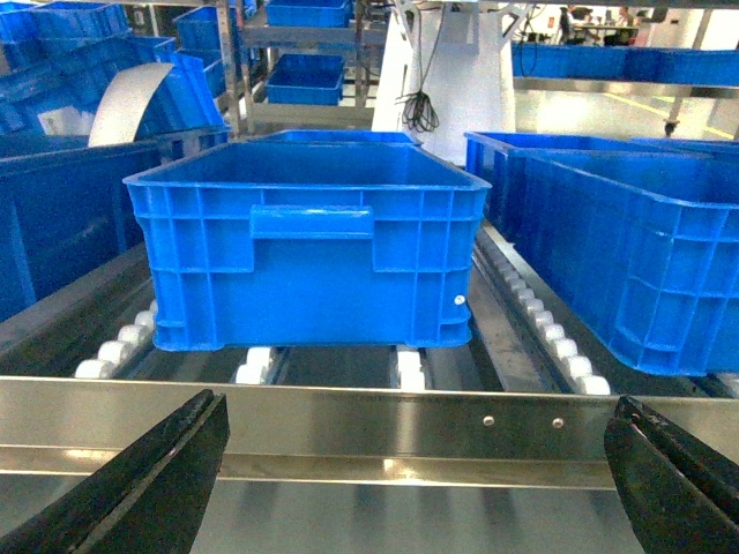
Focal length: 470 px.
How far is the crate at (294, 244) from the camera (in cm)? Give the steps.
Actual span ~ 29.2 cm
Edges: (147, 247), (472, 241)
Span in the image = sqrt((472 - 147)**2 + (247 - 241)**2) = 325 px
Distance = focal length * actual span / span in the image = 470 * 29.2 / 325 = 42.2 cm
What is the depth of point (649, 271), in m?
0.42
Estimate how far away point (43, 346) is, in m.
0.45
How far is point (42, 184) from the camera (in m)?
0.51
